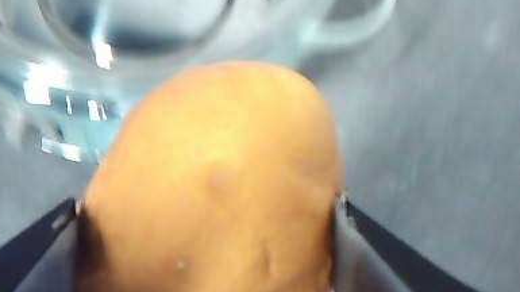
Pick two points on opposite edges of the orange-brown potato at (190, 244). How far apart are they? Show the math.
Actual span ≈ 5.2 cm
Edge pixels: (81, 232), (331, 260)
Span in pixels = √((331 − 81)² + (260 − 232)²) = 252 px
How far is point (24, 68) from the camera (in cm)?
28.8
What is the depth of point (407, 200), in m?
0.405
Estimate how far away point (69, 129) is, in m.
0.320
